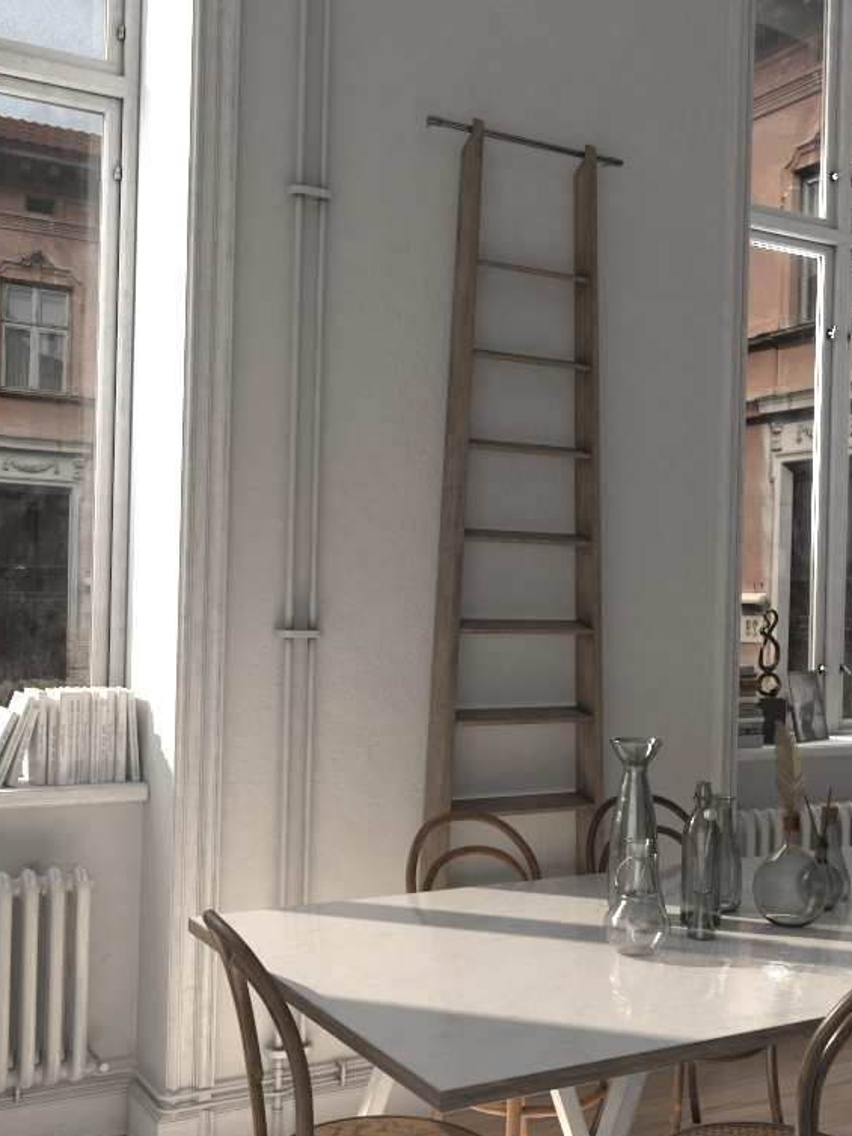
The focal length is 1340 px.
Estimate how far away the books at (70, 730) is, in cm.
360.9
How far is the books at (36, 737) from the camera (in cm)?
356.7
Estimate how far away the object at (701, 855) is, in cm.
286.2
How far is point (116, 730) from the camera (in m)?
3.64
